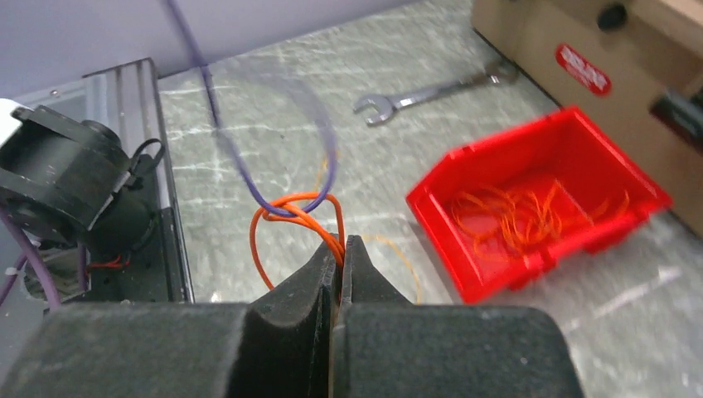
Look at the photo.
How far back from the lens is the point at (267, 68)?
Answer:
51.5 centimetres
depth of the point at (173, 133)
Answer:
45.8 centimetres
distance from the point at (216, 288) to the point at (173, 133)?
Answer:
22.6 centimetres
Estimate the camera's range to the point at (191, 104).
Answer:
48.4 centimetres
